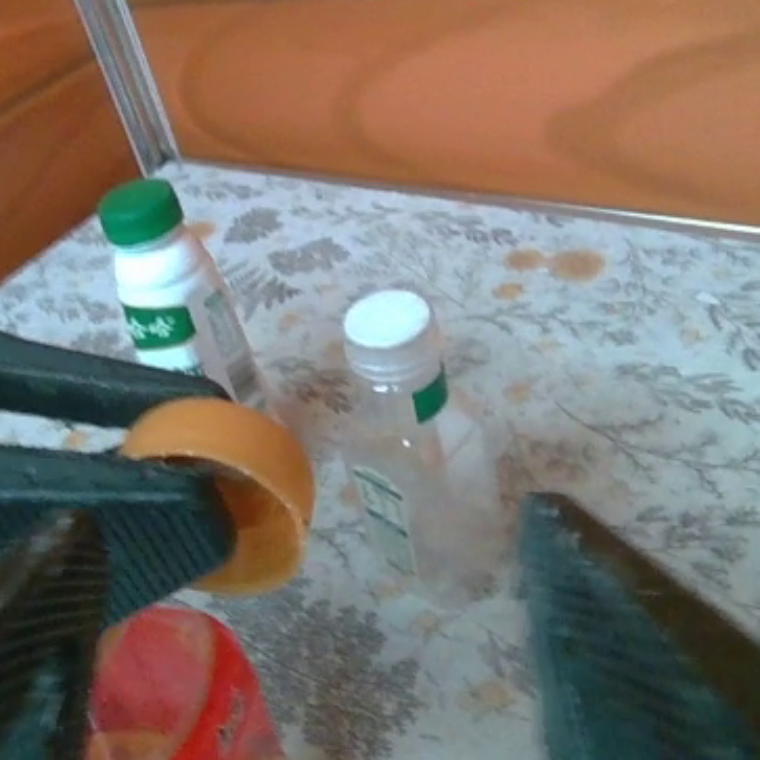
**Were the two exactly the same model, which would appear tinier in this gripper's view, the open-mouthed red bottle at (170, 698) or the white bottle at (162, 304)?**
the white bottle

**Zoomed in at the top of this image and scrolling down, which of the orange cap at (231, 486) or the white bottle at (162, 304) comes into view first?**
the white bottle

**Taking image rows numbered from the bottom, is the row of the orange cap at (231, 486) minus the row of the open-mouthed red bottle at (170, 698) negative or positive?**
positive

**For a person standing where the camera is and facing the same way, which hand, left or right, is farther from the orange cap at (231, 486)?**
right

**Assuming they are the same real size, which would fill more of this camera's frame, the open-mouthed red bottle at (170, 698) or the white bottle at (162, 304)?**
the open-mouthed red bottle

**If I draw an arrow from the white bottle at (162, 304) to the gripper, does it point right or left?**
right

